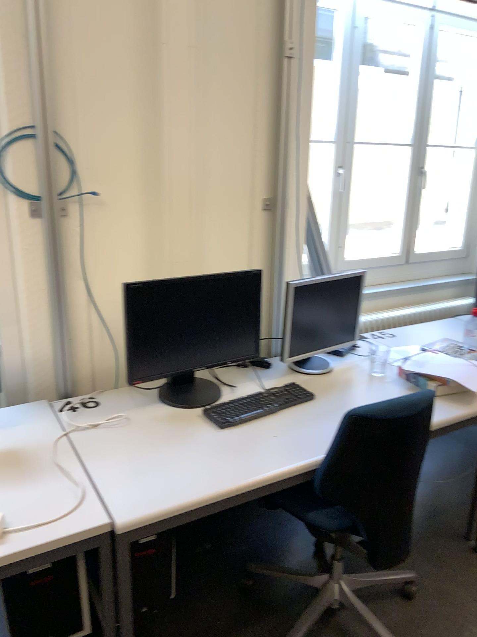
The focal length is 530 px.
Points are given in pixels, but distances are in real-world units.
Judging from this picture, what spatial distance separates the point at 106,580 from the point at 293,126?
1.85 meters

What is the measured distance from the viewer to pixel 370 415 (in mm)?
1501

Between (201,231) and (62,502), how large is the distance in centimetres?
123

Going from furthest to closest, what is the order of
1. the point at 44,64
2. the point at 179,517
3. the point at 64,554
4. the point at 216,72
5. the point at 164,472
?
the point at 216,72 → the point at 44,64 → the point at 164,472 → the point at 179,517 → the point at 64,554

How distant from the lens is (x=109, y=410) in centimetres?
189

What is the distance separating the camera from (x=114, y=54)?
189 cm

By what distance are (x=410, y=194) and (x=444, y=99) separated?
964mm

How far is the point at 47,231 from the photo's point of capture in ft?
6.14

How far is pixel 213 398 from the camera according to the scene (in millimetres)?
1979

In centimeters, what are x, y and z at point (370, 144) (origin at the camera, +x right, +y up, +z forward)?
(83, 104, 329)

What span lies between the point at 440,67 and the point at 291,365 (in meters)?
2.64

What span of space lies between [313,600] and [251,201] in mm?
1598

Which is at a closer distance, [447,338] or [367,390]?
[367,390]

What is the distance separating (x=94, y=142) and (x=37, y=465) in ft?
3.73

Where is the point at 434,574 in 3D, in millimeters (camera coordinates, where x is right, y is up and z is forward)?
(801, -1068, 2145)

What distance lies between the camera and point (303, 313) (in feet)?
7.34

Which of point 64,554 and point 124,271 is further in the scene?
point 124,271

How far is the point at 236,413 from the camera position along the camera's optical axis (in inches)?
73.9

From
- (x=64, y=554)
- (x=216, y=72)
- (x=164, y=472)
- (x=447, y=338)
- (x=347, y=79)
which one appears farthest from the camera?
(x=347, y=79)

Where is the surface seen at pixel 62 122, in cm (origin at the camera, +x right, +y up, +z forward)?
(-62, 66, 185)

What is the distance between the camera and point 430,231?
12.7ft

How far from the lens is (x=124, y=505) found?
1376 mm

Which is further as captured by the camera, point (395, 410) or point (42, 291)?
point (42, 291)
